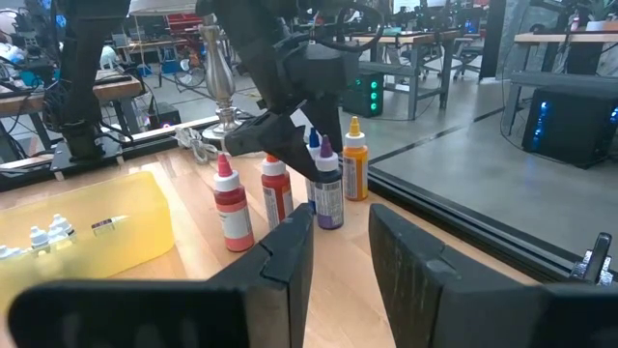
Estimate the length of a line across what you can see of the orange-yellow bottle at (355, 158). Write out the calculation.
Real size ~ 12.1 cm
Opposite edges: (355, 117), (355, 200)
Apparent size = 200 - 117 = 83 px
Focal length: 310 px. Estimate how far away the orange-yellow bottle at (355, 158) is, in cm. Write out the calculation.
Distance = focal length * real size / apparent size = 310 * 12.1 / 83 = 45.2 cm
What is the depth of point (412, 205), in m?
0.420
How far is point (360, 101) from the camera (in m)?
4.083
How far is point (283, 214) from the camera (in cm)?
38.8
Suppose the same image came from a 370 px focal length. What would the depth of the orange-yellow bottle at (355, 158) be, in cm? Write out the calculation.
Distance = focal length * real size / apparent size = 370 * 12.1 / 83 = 53.9 cm
